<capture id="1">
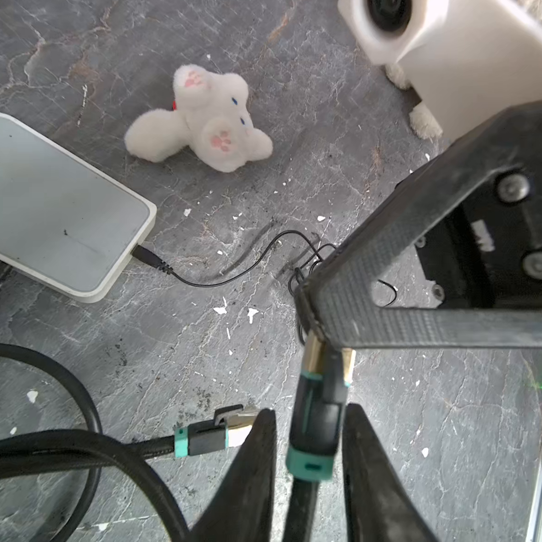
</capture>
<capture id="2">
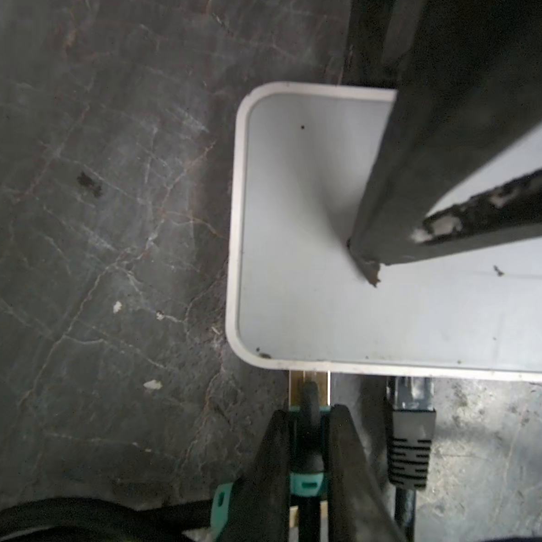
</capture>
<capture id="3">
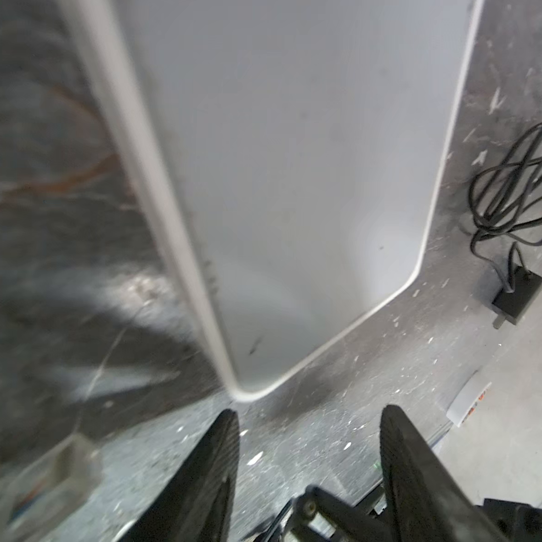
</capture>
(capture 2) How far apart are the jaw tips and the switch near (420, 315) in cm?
approx 4.8 cm
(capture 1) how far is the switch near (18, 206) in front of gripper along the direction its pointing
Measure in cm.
Looks like 10.8 cm.
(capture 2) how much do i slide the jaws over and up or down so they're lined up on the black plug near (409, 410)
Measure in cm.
Translate 3.0 cm right and 0.9 cm up.
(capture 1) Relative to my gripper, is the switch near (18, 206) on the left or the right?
Left.
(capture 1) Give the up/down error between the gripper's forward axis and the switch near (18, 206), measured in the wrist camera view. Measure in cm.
Move 3.1 cm up.
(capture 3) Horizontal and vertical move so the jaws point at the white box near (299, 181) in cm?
0.1 cm left and 7.4 cm up, roughly.
